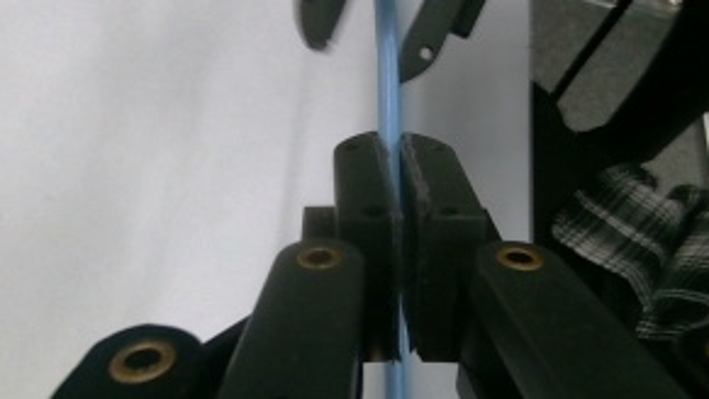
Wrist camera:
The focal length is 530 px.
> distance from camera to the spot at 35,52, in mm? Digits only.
261
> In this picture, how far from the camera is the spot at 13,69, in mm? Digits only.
255
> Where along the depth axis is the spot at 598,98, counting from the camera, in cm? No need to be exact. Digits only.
131
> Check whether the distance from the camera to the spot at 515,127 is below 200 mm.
nope
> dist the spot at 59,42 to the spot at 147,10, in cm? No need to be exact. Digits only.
5
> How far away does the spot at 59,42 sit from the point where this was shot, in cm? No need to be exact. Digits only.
27
